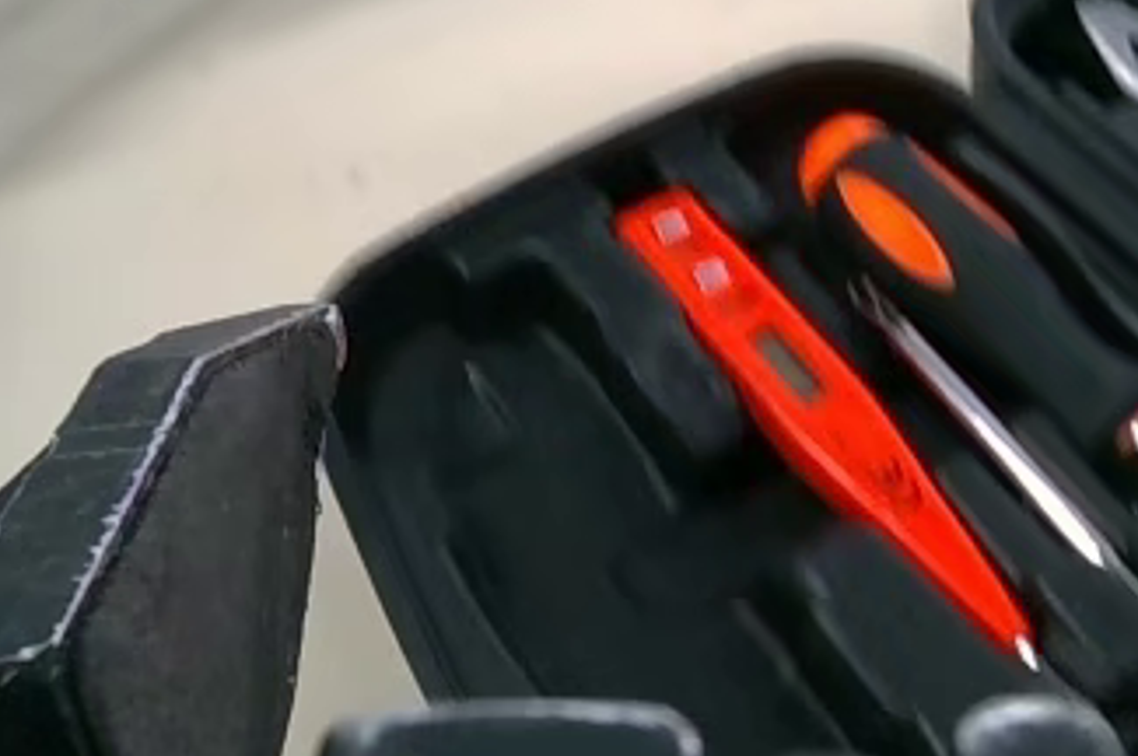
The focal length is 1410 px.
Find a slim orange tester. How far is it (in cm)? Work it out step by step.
Position in the image: (814, 407)
Opposite edges: (786, 459), (871, 392)
Apparent size = √((871 - 786)² + (459 - 392)²) = 108 px
Physical size ≈ 1.8 cm
Distance = focal length · physical size / apparent size = 1410 · 1.8 / 108 = 23.5 cm
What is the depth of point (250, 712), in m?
0.08
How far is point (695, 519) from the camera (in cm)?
23.2
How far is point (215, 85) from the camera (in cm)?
32.3
